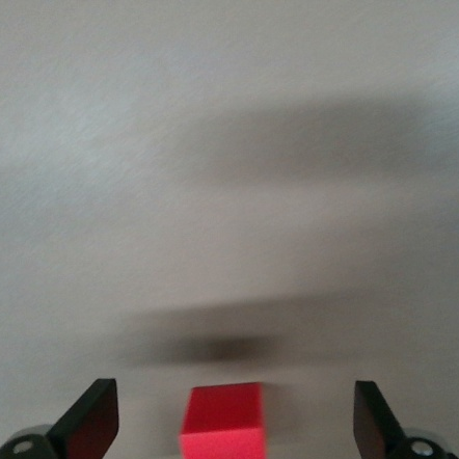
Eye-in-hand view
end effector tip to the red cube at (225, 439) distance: 1.5 cm
